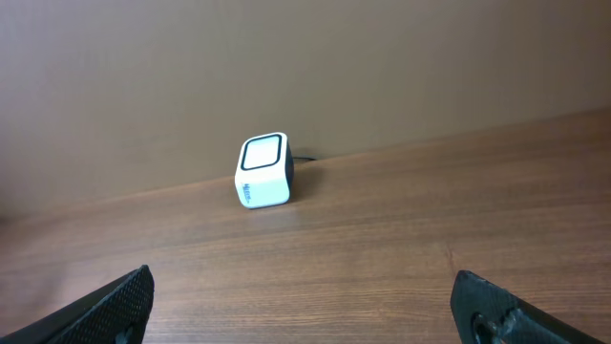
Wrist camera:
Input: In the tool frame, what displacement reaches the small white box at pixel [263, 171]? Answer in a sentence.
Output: Using the gripper's own axes, the move from the fingertips to the small white box at pixel [263, 171] is 0.066 m left, 0.139 m down and 0.387 m forward.
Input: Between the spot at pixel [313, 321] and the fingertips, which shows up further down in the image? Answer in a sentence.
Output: The spot at pixel [313, 321] is further down in the image.
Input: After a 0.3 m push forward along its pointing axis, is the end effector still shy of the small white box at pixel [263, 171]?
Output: yes
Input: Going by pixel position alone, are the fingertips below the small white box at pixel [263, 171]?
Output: Yes.
